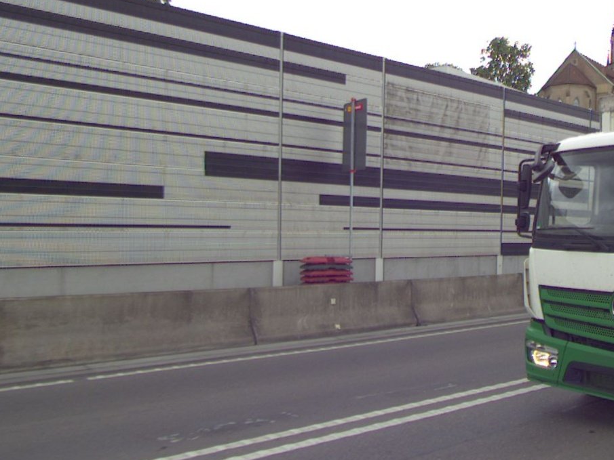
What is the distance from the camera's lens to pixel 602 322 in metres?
5.47

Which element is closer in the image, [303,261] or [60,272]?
[60,272]

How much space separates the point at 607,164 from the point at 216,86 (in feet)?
22.8

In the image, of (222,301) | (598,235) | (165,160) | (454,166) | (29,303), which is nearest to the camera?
(598,235)

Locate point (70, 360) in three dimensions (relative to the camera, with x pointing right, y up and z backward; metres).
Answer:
(-2.92, -1.57, -8.79)

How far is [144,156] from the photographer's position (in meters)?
10.9

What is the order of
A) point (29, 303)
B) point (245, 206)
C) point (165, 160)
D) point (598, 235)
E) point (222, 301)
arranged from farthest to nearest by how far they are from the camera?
point (245, 206) → point (165, 160) → point (222, 301) → point (29, 303) → point (598, 235)

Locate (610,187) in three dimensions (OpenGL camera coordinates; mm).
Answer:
(3159, 428, -6710)

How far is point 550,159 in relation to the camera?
5817 millimetres

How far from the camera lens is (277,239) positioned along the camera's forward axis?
12.4 metres

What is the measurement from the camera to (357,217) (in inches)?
529

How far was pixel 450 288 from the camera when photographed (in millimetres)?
13167

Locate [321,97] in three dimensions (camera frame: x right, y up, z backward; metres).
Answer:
(0.30, 2.41, -12.83)

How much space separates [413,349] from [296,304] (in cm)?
230

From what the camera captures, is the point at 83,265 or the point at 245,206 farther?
the point at 245,206

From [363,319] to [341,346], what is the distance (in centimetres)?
182

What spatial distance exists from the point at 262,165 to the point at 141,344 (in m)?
4.05

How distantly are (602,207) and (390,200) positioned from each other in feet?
24.0

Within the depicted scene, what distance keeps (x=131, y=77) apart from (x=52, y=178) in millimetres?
1928

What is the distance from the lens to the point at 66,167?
10266mm

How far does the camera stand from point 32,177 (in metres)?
9.98

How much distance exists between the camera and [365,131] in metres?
13.5

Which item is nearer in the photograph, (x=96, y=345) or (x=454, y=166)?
(x=96, y=345)
